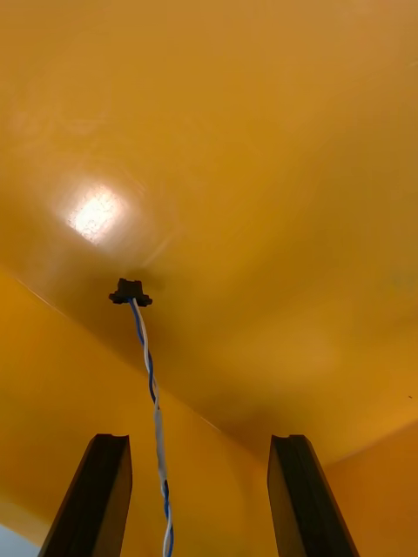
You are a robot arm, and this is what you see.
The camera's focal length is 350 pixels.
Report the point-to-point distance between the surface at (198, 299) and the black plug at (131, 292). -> 0.026 m
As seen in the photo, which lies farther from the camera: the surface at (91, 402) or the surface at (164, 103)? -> the surface at (91, 402)
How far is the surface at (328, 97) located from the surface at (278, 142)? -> 0.018 m
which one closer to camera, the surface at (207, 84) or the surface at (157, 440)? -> the surface at (207, 84)
